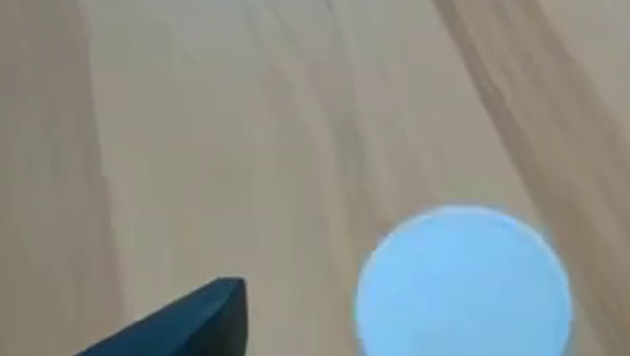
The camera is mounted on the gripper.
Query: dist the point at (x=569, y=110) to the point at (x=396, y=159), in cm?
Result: 4.2 cm
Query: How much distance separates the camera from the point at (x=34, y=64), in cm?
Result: 20.9 cm
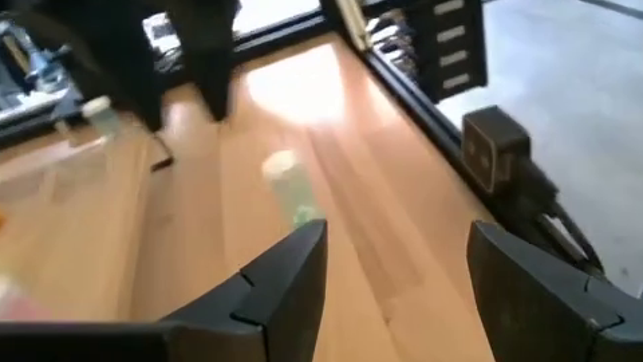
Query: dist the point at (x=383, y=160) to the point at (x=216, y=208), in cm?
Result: 15.3 cm
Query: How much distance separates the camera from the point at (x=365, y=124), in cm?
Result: 42.8 cm
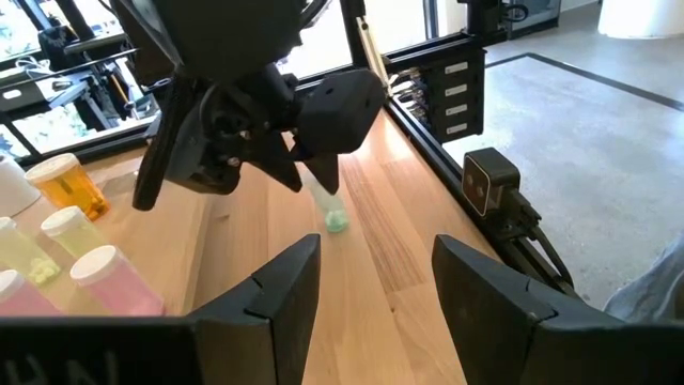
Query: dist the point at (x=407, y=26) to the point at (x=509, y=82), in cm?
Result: 90.0 cm
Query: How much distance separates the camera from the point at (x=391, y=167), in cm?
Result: 41.1 cm
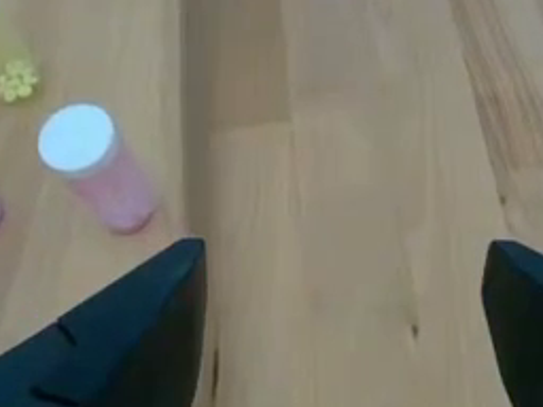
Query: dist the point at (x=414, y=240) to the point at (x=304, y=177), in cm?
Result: 6.2 cm
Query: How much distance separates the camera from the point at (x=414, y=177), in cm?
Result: 33.3 cm
